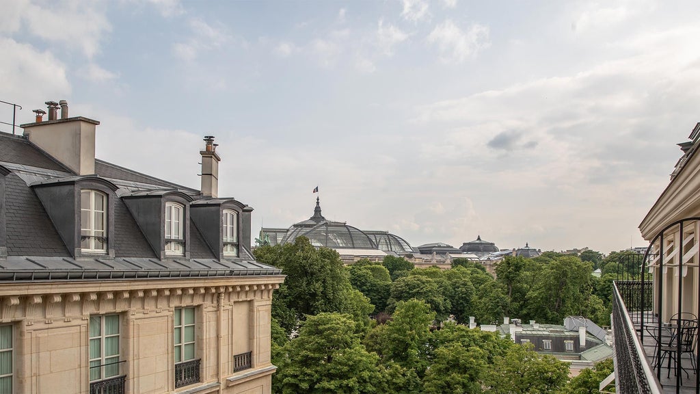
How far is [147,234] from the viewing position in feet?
48.7

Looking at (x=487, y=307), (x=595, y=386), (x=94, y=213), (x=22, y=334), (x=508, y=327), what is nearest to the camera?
(x=22, y=334)

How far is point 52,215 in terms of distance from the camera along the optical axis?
1268 cm

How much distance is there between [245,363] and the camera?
17.2 m

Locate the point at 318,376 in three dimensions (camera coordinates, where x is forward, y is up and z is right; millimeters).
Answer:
(29984, -9406, -1666)

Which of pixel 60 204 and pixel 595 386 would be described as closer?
pixel 60 204

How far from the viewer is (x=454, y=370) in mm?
34000

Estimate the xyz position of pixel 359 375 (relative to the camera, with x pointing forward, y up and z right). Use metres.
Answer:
(30.81, -9.59, 0.53)

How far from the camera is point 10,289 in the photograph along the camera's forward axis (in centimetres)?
1035

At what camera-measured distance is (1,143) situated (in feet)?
48.0

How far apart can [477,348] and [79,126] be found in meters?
28.0

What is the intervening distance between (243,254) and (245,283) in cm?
193

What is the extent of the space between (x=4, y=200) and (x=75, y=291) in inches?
89.3

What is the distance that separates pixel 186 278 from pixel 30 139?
6046 mm

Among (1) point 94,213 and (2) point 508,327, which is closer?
(1) point 94,213

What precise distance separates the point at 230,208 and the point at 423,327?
2602cm

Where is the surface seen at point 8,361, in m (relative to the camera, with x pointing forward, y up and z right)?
(10.88, -3.13, -6.50)

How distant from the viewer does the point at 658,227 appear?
13078mm

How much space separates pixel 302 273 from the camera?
45.8 metres

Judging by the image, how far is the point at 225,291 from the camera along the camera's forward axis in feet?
53.1

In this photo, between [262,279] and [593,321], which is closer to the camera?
[262,279]

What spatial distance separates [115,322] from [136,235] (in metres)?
2.43

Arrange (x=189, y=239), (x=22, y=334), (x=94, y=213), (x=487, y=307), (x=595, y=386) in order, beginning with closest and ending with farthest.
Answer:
(x=22, y=334), (x=94, y=213), (x=189, y=239), (x=595, y=386), (x=487, y=307)
